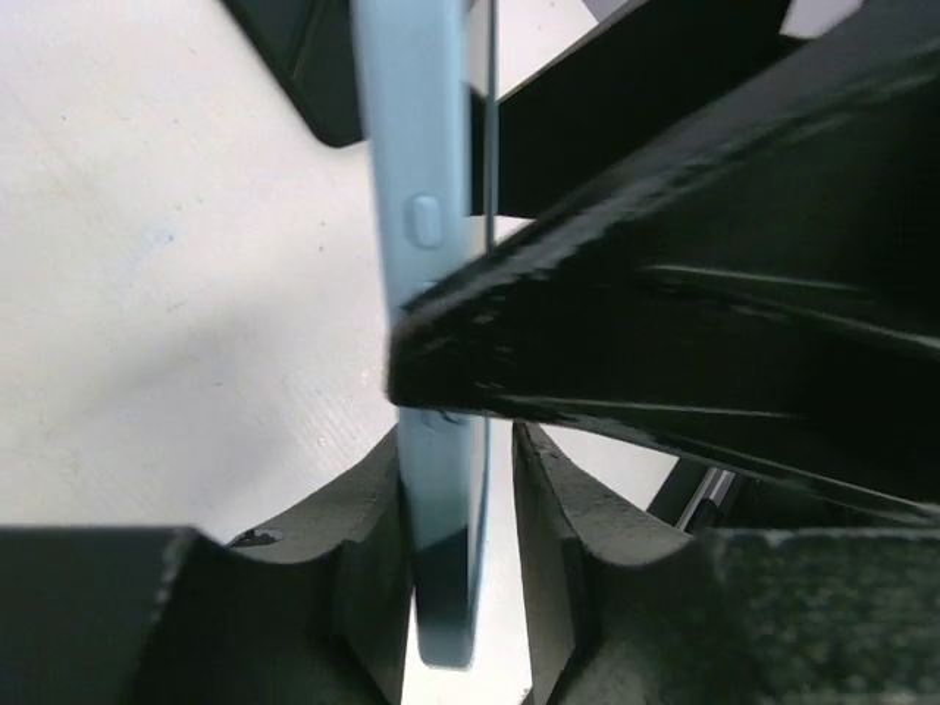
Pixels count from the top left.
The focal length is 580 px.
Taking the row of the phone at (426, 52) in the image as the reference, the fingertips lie below it.
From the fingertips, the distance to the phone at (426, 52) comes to 3.9in.
